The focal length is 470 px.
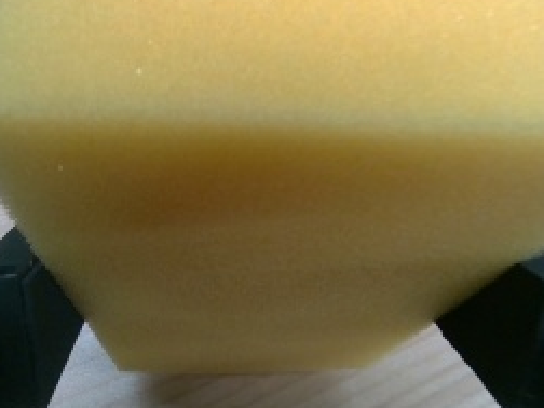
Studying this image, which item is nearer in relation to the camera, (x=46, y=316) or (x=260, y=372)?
(x=46, y=316)

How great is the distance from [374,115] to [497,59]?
12 millimetres

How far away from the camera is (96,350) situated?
0.142 m

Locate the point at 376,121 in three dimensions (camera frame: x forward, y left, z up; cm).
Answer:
(3.7, -0.8, 0.6)

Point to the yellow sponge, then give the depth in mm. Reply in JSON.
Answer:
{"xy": [303, 165], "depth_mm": 40}

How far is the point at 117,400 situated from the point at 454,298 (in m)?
0.104

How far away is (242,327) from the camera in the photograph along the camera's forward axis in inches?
3.21

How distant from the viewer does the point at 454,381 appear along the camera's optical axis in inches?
6.09

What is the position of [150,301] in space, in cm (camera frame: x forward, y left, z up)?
(6.8, 1.8, -1.5)

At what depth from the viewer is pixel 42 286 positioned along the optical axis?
6.6 centimetres

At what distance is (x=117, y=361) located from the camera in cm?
10.7

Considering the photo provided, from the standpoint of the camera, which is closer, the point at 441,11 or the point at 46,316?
the point at 441,11

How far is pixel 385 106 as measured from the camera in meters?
0.037

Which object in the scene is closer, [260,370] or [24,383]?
[24,383]

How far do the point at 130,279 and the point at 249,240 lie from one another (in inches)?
0.75

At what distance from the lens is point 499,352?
0.079 m

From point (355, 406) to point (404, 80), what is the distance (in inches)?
5.10

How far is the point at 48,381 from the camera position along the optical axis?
7.2cm
